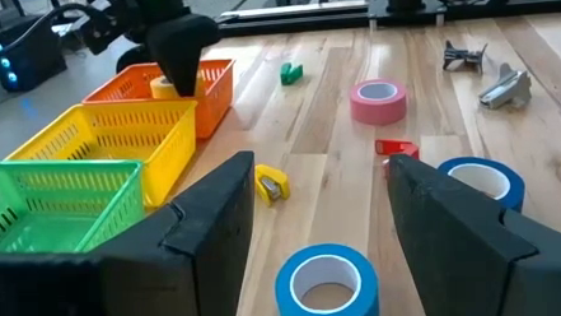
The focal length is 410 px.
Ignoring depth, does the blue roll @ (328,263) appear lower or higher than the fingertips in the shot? lower
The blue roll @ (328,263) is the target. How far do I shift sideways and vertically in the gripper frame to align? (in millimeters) right 17 millimeters, then down 128 millimeters
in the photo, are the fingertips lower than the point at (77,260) no
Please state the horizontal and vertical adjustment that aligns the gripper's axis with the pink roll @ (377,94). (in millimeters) right 92 millimeters, then down 90 millimeters
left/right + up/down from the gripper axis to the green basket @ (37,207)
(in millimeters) left 236 millimeters, then down 157 millimeters
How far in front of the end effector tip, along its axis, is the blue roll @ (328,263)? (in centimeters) 11.6 centimeters
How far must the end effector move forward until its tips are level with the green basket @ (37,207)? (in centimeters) 22.1 centimeters
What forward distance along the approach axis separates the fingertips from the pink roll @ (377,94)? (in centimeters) 34.4 centimeters
